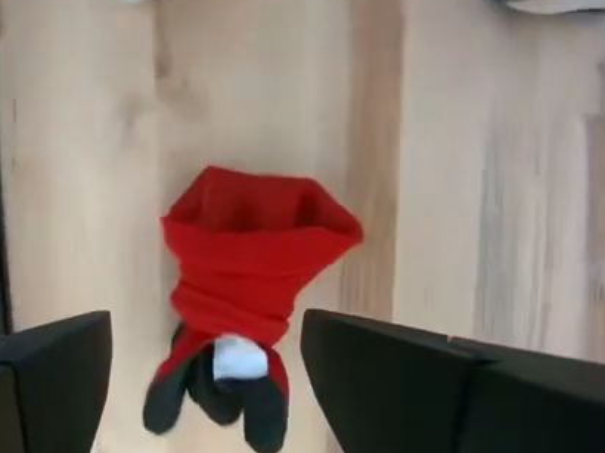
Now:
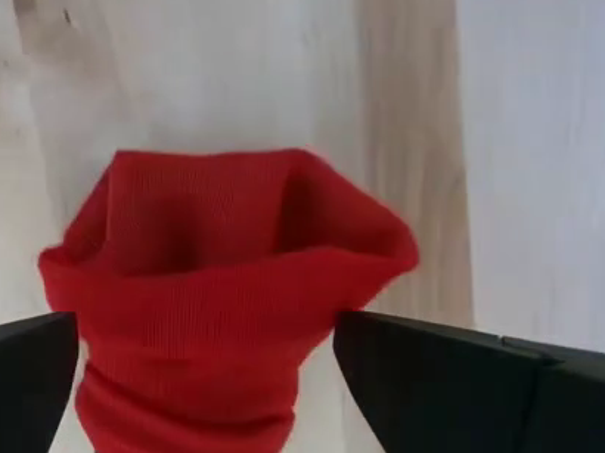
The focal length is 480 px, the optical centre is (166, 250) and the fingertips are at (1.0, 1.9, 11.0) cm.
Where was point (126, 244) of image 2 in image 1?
[213, 216]
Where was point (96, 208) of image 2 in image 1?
[195, 196]
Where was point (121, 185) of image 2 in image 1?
[211, 185]
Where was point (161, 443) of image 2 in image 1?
[225, 316]
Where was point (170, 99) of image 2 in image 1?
[240, 137]
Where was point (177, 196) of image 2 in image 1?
[242, 195]
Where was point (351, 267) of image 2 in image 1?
[330, 239]
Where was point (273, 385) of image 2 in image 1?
[282, 299]
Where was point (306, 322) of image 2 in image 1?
[303, 264]
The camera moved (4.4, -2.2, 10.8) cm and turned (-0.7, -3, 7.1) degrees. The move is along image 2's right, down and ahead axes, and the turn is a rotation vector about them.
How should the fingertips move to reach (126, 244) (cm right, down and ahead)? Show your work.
Same point in image 1: (213, 216)
Lens distortion: small
With the camera's turn undone = (213, 216) rotated by (0.7, 3, -7.1) degrees = (234, 203)
Disparity in x = 234 - 126 = 108 px
Pixels from centre = 234 - 166 = 68 px
Depth = (focal length * move right - pixels from centre * move ahead) / disparity = (480 * 4.4 - 68 * 10.8) / 108 = (2112 - 734.4) / 108 = 1377.6 / 108 = 12.8 cm
Right of the camera = (x - centre x) * depth / focal length = (126 - 166) * 12.8 / 480 = -1.1 cm
Down from the camera = (y - centre y) * depth / focal length = (244 - 250) * 12.8 / 480 = -0.2 cm
From the fingertips = (right, down, depth) - fingertips = (-1.1, -0.2, 12.8) - (1.0, 1.9, 11.0) = (-2.1, -2.1, 1.8) cm
If I closed now, would that point be between the fingertips? no
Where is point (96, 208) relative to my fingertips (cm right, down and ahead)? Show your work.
Same point in image 1: (195, 196)
Lens distortion: small
With the camera's turn undone = (195, 196) rotated by (0.7, 3, -7.1) degrees = (213, 185)
Disparity in x = 213 - 96 = 117 px
Pixels from centre = 213 - 166 = 47 px
Depth = (focal length * move right - pixels from centre * move ahead) / disparity = (480 * 4.4 - 47 * 10.8) / 117 = (2112 - 507.6) / 117 = 1604.4 / 117 = 13.7 cm
Right of the camera = (x - centre x) * depth / focal length = (96 - 166) * 13.7 / 480 = -2.0 cm
Down from the camera = (y - centre y) * depth / focal length = (208 - 250) * 13.7 / 480 = -1.2 cm
From the fingertips = (right, down, depth) - fingertips = (-2.0, -1.2, 13.7) - (1.0, 1.9, 11.0) = (-3.0, -3.1, 2.7) cm
If I closed now, would that point be between the fingertips? no
